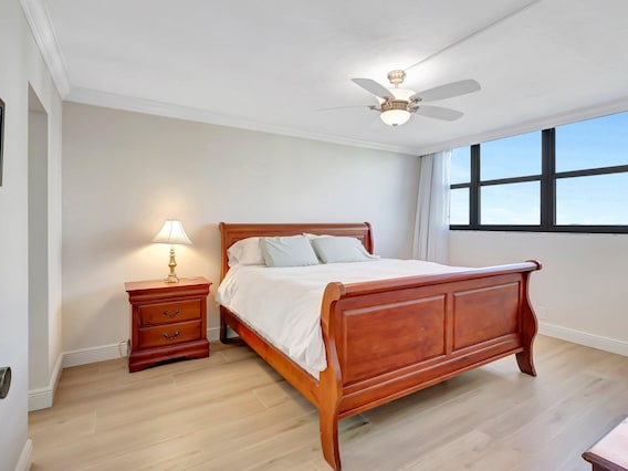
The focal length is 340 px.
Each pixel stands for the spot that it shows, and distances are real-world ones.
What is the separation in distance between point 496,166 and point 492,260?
1.21m

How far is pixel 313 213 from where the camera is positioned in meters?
4.21

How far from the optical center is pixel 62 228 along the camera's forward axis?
9.73 ft

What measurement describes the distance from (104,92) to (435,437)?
3641 millimetres

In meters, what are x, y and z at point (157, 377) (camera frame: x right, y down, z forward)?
(-1.24, 1.13, 2.77)

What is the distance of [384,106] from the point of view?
2.41m

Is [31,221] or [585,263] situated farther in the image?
[585,263]

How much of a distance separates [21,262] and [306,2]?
6.29 feet

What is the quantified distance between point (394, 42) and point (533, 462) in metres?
2.50

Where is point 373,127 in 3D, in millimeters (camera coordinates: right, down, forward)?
(692, -1253, 3946)

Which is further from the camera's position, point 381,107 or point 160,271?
point 160,271

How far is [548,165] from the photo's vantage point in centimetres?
369

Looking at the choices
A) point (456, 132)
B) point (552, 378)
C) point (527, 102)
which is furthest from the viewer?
point (456, 132)

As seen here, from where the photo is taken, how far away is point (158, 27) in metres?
2.06

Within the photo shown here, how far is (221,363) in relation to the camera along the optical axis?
9.93ft

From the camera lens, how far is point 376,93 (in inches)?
88.3

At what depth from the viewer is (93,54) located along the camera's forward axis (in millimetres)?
2410

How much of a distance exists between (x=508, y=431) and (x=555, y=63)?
8.13 feet

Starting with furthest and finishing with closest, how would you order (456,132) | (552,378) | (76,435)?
1. (456,132)
2. (552,378)
3. (76,435)

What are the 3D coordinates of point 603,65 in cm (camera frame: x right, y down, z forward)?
(209, -123, 239)

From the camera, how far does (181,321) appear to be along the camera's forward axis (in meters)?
3.06

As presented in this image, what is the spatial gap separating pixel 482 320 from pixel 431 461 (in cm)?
110

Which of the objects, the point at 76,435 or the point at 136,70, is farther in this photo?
the point at 136,70
